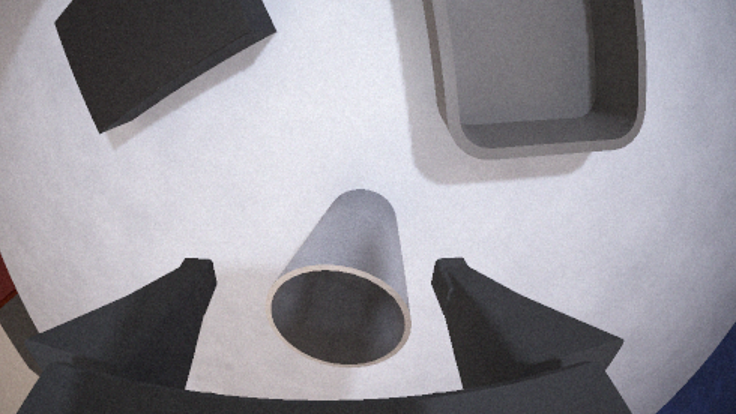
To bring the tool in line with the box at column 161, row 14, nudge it left.
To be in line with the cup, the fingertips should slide 11 millimetres to the right.
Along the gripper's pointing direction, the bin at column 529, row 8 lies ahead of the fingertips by 105 millimetres.
